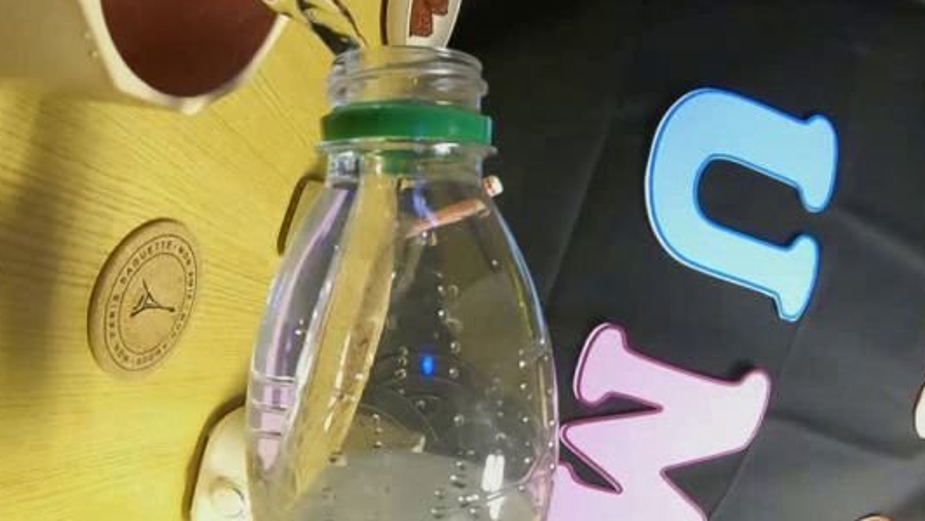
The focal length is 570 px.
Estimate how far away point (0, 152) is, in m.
0.161
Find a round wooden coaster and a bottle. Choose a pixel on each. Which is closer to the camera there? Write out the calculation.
Round wooden coaster: at (148, 281), depth ≈ 28.4 cm
Bottle: at (403, 359), depth ≈ 9.0 cm
Compare the depths: 9.0 < 28.4
Closer: bottle
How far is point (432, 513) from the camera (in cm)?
9.0
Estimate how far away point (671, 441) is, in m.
0.695
